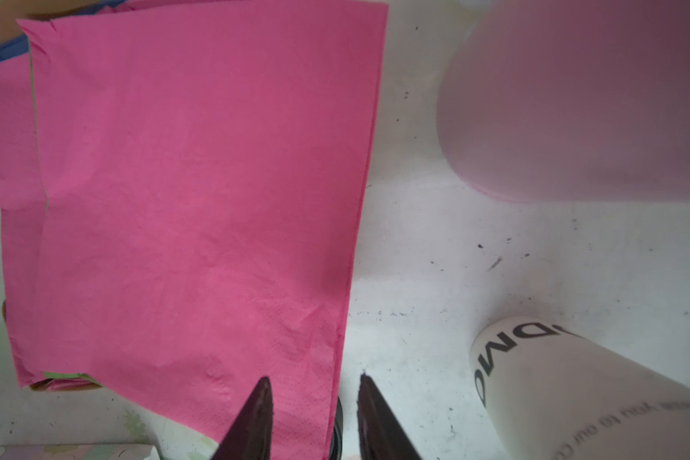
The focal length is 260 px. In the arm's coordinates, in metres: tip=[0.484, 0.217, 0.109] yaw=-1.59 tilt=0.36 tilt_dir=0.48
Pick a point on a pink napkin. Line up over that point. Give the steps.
Pink napkin: pixel (205, 125)
Going straight down, the gripper lands at: (334, 320)
Gap right in the picture ≈ -0.074 m
Gap up in the picture ≈ 0.103 m
Picture right, in the arm's axes = (cos(yaw), sin(yaw)) = (cos(-1.59), sin(-1.59)) = (-0.019, -1.000)
Picture up, in the arm's axes = (-sin(yaw), cos(yaw)) = (1.000, -0.019)
Move = gap right × picture right + gap up × picture up = -0.074 × (-0.019, -1.000) + 0.103 × (1.000, -0.019) = (0.104, 0.072) m
New position = tip + move = (0.484, 0.217) + (0.104, 0.072) = (0.588, 0.289) m
Distance to move = √(0.104² + 0.072²) = 0.126 m
Lined up before moving (within 0.02 m)? 0.126 ≥ 0.02, so no
